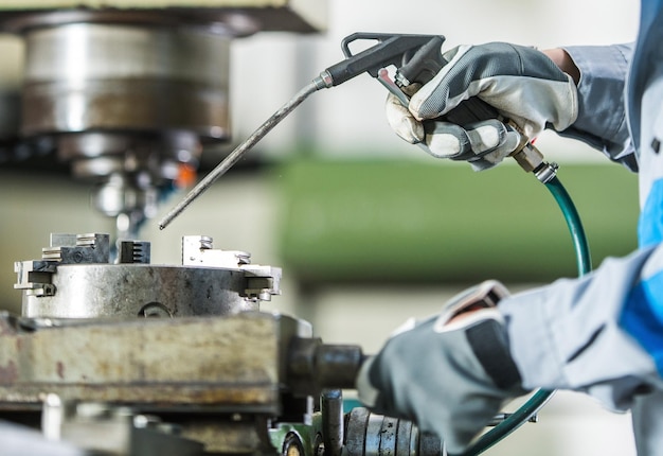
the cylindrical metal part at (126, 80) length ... 0.22 m
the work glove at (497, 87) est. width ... 0.11 m
